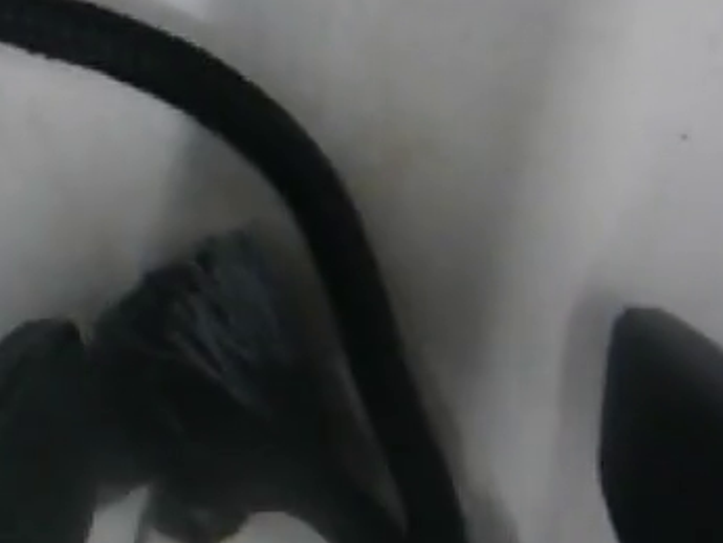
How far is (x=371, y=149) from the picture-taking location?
121 mm

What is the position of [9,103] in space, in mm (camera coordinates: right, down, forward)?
(-40, -19, 116)

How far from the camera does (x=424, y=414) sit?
13.2 centimetres

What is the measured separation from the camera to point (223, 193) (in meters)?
0.12

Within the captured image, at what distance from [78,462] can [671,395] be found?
58 millimetres

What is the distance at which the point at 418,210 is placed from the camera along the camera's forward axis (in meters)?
0.12

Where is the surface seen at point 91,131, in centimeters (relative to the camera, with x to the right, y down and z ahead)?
(-3.1, -1.6, 11.8)

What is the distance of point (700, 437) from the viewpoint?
9.0cm

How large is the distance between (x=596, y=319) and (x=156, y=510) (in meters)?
0.06

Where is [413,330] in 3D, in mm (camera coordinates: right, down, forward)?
(6, 7, 129)

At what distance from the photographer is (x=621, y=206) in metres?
0.13

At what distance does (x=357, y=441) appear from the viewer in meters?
0.13

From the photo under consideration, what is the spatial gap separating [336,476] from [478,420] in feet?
0.06

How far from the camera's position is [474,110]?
0.12 metres

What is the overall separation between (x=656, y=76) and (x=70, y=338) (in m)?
0.07

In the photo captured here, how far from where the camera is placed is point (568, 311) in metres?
0.13

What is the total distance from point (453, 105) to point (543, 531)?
0.191 ft

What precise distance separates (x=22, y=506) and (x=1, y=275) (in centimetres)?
4.1
